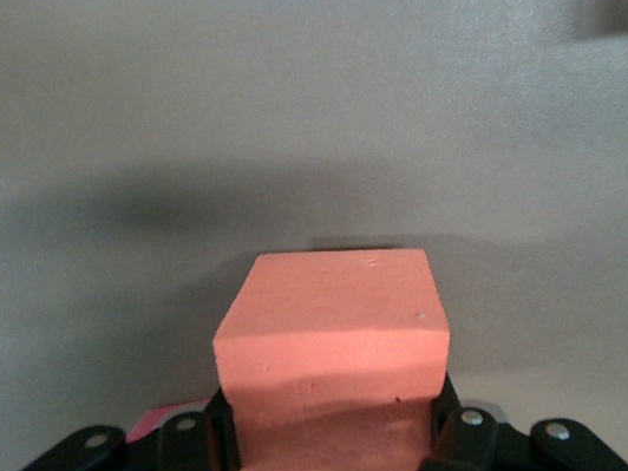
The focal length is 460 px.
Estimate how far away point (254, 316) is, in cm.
12.2
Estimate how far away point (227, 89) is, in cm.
18.7
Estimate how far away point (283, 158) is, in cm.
19.2
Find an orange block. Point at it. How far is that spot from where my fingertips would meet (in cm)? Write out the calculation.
Where the fingertips would meet: at (341, 372), depth ≈ 16.4 cm
Orange block: at (333, 339), depth ≈ 11.4 cm
Ahead = object depth - fingertip depth = 11.4 - 16.4 = -5.0 cm
Right of the fingertips ≈ 0.1 cm
Down from the fingertips ≈ -2.7 cm
Straight-line distance = √(ahead² + right² + down²) = √((-5.0)² + 0.1² + (-2.7)²) = 5.7 cm
